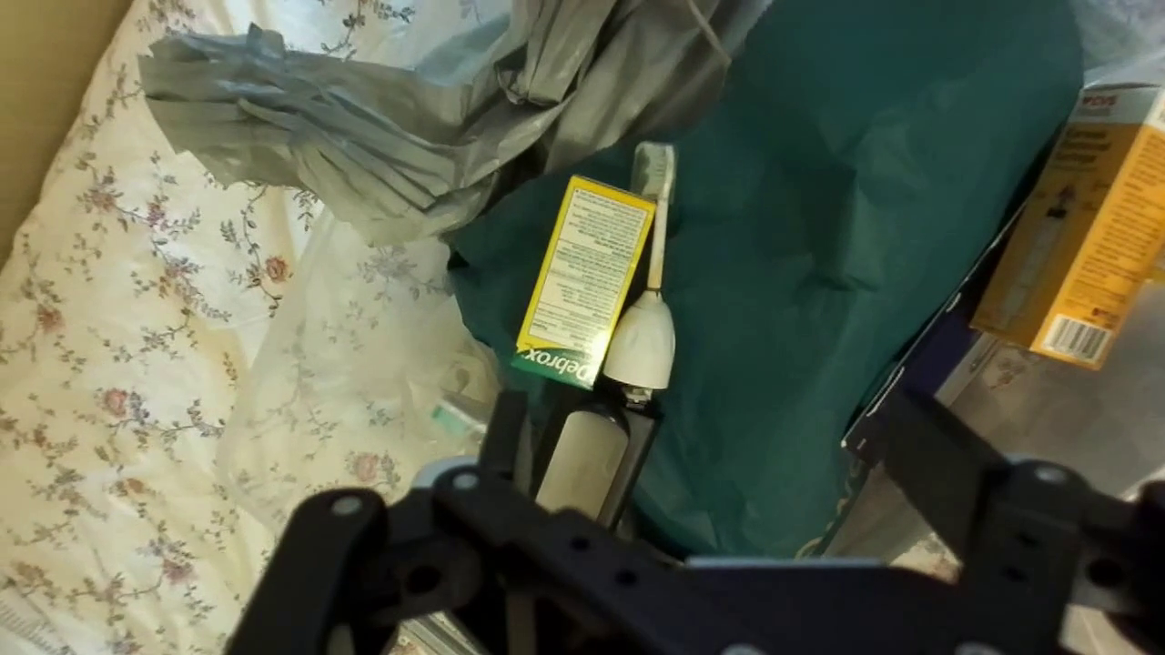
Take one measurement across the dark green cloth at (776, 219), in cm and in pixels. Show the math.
Actual size ≈ 15.2 cm
Opposite edges: (679, 164), (935, 309)
Apparent size = √((935 − 679)² + (309 − 164)²) = 294 px
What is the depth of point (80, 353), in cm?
72.0
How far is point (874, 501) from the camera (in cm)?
44.8
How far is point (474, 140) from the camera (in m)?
0.362
